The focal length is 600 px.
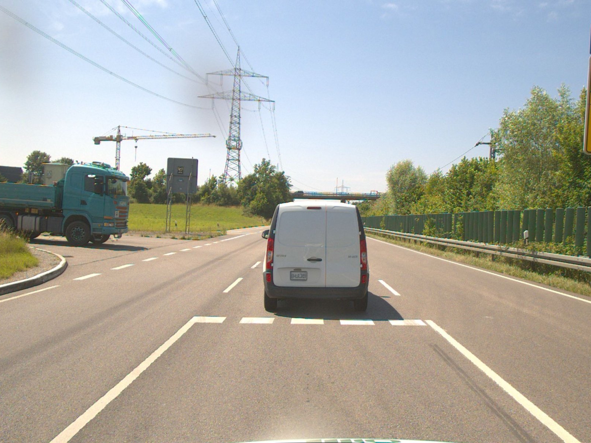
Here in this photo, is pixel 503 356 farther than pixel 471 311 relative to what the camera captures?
No

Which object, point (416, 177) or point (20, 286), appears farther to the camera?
point (416, 177)

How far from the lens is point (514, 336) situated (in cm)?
791

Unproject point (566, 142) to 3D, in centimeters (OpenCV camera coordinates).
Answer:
(977, -271, 2106)

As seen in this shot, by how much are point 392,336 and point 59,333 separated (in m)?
4.39

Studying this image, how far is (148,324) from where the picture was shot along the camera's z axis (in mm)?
8541

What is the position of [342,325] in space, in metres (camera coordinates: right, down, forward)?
(0.68, 1.43, 8.58)

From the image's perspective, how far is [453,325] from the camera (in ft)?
28.9

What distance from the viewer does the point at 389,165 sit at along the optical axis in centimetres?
6102

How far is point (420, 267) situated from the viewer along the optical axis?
1961cm

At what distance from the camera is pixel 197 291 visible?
12.3 m

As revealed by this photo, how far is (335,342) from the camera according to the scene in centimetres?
733

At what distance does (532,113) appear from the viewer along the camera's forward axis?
81.8ft

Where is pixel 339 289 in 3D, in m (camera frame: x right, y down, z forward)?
(0.69, 1.02, 9.32)

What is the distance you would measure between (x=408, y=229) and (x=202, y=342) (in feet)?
115

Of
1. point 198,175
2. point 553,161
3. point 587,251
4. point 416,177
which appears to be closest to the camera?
point 587,251

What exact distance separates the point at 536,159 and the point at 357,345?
20.8m

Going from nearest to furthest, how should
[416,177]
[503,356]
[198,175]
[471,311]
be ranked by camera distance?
1. [503,356]
2. [471,311]
3. [198,175]
4. [416,177]

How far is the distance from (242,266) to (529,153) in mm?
13106

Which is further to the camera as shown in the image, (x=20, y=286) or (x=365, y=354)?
(x=20, y=286)

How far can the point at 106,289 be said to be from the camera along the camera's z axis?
12631 mm

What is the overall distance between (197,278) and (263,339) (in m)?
7.79

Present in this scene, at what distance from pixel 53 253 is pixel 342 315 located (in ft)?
48.3
